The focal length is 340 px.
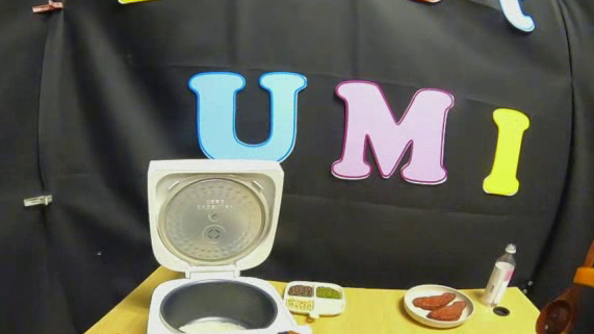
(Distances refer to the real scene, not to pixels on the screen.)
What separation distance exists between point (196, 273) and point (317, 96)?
24.37 inches

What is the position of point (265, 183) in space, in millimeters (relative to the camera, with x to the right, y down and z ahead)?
(-54, 33, 584)

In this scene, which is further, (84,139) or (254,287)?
(84,139)

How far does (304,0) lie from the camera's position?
34.98 inches

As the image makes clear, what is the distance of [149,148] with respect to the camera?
0.920 meters

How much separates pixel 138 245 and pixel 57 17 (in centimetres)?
94.8

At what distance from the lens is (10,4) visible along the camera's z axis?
60.8cm

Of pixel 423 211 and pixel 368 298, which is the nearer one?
pixel 368 298

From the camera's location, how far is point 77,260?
0.909 metres

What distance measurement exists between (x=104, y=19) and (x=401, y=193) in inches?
43.56

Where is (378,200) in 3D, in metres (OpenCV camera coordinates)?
(0.242, 0.105, 0.957)

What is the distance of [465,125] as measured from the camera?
3.023ft

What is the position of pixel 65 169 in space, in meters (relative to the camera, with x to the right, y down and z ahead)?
(-0.732, -0.002, 0.875)

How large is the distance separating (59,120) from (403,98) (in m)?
1.057

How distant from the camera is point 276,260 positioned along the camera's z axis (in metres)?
0.972

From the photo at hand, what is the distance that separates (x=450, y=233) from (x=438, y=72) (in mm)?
543

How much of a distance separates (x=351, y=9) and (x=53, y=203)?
116.8 centimetres

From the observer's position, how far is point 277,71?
0.914m

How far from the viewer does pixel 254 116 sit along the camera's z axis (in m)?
0.930

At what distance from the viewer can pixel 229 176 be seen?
0.560 metres

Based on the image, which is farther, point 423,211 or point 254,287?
point 423,211
